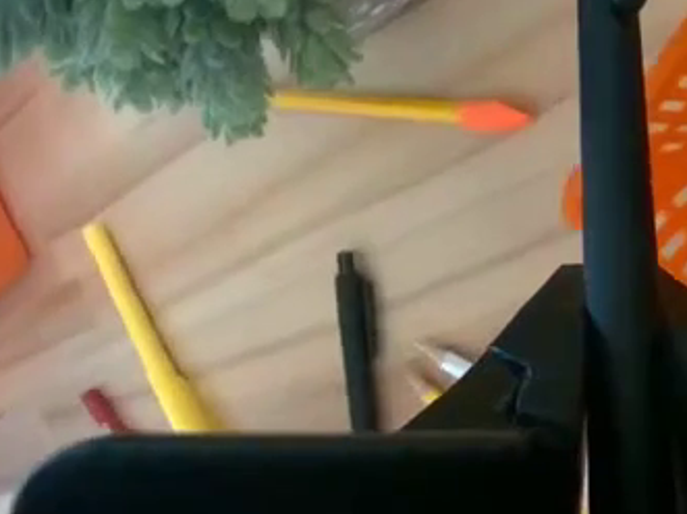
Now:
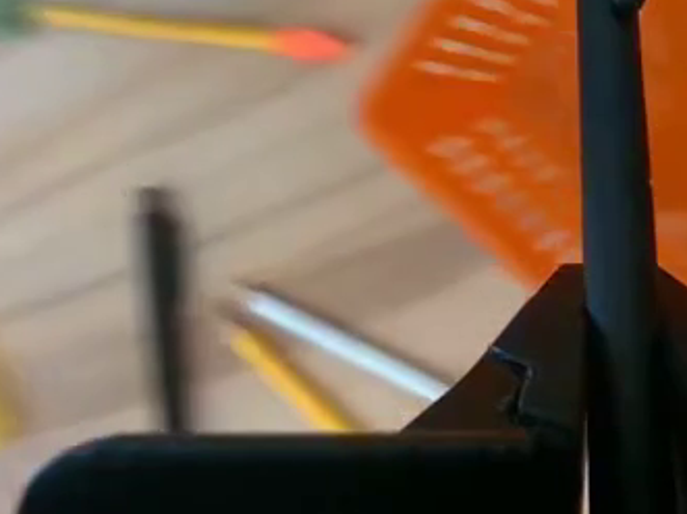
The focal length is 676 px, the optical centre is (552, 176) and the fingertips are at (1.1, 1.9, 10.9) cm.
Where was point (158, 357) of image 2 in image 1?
[361, 406]
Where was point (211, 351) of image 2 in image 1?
[404, 404]
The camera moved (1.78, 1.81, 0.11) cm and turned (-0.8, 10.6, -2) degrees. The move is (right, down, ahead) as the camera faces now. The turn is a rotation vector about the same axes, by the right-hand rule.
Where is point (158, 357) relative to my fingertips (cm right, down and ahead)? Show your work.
Same point in image 1: (361, 406)
Lens distortion: small
Without the rotation = (361, 406) rotated by (0.8, -10.6, 2) degrees = (209, 403)
Parallax in x = 209 - 158 = 51 px
Pixels from centre = 209 - 552 = -343 px
Depth = (focal length × move right - pixels from centre × move ahead) / parallax = (676 × 1.78 - (-343) × 0.11) / 51 = (1203.28 - (-37.73)) / 51 = 1241.01 / 51 = 24.3 cm
Right of the camera ≈ -14.3 cm
Down from the camera ≈ 6.6 cm
From the fingertips = (right, down, depth) - fingertips = (-14.3, 6.6, 24.3) - (1.1, 1.9, 10.9) = (-15.4, 4.7, 13.4) cm
Between the fingers? no
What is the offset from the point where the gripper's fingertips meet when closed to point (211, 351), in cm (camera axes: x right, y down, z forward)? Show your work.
Same point in image 1: (404, 404)
Lens distortion: small
Without the rotation = (404, 404) rotated by (0.8, -10.6, 2) degrees = (258, 399)
Parallax in y = 399 - 351 = 48 px
Pixels from centre = 399 - 176 = 223 px
Depth = (focal length × move down - pixels from centre × move ahead) / parallax = (676 × 1.81 - 223 × 0.11) / 48 = (1223.56 - 24.53) / 48 = 1199.03 / 48 = 25.0 cm
Right of the camera = (x - centre x) × depth / focal length = (211 - 552) × 25.0 / 676 = -12.6 cm
Down from the camera = (y - centre y) × depth / focal length = (351 - 176) × 25.0 / 676 = 6.5 cm
From the fingertips = (right, down, depth) - fingertips = (-12.6, 6.5, 25.0) - (1.1, 1.9, 10.9) = (-13.7, 4.6, 14.1) cm
Between the fingers? no
